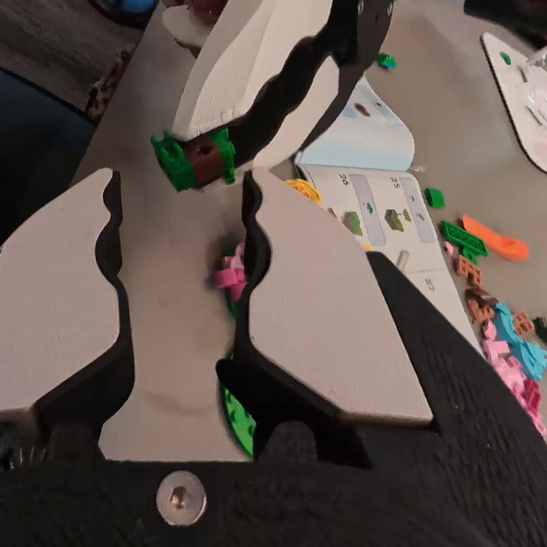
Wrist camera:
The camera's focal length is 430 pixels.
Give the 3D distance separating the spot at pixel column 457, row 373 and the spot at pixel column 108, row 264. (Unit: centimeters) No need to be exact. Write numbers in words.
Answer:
seven centimetres
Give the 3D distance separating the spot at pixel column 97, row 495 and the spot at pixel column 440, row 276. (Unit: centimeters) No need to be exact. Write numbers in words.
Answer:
thirty-four centimetres
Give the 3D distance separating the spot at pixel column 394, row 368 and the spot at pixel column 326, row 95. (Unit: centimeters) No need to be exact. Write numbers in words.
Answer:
fourteen centimetres
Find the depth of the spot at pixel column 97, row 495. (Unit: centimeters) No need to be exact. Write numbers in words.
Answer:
five centimetres
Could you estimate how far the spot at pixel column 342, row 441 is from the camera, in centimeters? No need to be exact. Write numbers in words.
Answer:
seven centimetres
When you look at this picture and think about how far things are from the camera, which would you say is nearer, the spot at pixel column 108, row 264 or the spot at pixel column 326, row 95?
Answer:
the spot at pixel column 108, row 264
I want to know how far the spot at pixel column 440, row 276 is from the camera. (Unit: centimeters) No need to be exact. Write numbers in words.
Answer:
thirty-six centimetres
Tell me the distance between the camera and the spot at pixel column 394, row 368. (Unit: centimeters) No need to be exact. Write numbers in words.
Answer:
eight centimetres
